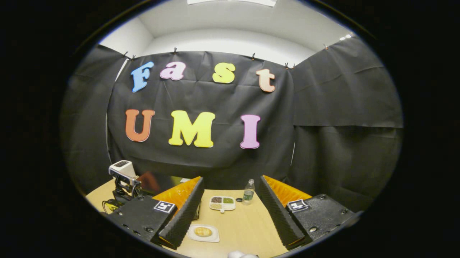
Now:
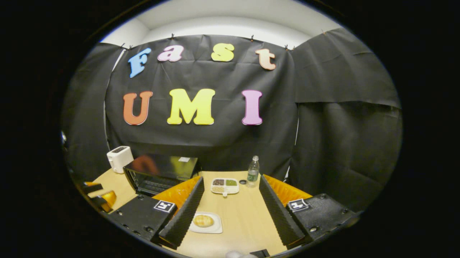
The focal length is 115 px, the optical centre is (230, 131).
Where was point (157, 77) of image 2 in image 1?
[159, 96]
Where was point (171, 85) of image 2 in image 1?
[172, 106]
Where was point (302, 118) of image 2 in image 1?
[298, 140]
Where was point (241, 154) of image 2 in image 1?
[238, 175]
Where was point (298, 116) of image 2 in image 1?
[294, 139]
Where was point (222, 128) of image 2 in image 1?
[221, 151]
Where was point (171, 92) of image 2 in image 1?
[172, 113]
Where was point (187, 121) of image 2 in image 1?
[188, 143]
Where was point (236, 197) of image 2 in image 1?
[232, 213]
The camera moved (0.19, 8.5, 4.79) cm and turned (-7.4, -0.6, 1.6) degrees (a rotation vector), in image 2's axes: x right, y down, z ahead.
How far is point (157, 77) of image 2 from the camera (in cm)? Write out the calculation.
Same point in image 1: (159, 96)
Lens distortion: too large to triangulate
Estimated depth ≈ 69.0 cm
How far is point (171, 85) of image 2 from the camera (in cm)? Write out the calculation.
Same point in image 1: (172, 106)
Lens distortion: too large to triangulate
Estimated depth ≈ 73.5 cm
